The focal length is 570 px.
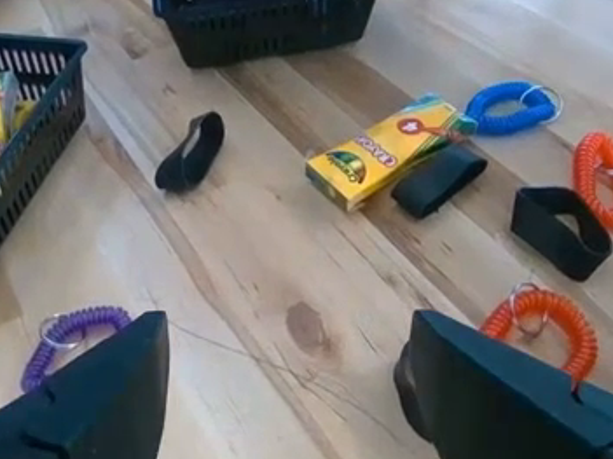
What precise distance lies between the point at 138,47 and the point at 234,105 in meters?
0.109

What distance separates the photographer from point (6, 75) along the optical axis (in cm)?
33.9

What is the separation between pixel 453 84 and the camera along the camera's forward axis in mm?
388

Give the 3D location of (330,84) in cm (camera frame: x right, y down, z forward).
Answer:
(1.6, -9.9, 39.2)

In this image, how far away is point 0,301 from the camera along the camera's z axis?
0.932 ft

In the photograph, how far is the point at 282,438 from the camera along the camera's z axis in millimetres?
240

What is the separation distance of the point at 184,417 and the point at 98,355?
0.179 meters

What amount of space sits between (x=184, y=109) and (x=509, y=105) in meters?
0.210

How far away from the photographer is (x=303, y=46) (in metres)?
0.409

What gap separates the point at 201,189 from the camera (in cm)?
33.3

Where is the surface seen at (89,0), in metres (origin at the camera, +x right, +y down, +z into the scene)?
(-0.188, -0.199, 0.474)

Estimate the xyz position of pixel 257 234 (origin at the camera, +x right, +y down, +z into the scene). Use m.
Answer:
(-0.027, 0.003, 0.311)

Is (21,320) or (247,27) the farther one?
(247,27)

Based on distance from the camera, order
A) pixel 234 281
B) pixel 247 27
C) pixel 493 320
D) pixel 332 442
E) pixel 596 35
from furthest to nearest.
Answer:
1. pixel 596 35
2. pixel 247 27
3. pixel 234 281
4. pixel 493 320
5. pixel 332 442

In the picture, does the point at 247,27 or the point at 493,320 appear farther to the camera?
the point at 247,27

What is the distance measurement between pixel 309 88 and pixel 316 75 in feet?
0.046

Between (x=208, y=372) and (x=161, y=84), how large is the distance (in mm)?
227

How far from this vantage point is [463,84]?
38.7 centimetres

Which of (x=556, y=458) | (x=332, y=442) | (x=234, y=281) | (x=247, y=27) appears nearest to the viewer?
(x=556, y=458)

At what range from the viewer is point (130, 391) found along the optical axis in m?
0.075

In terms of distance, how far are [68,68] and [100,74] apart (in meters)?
0.086

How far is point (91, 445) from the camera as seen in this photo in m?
0.061

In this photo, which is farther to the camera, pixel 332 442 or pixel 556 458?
pixel 332 442
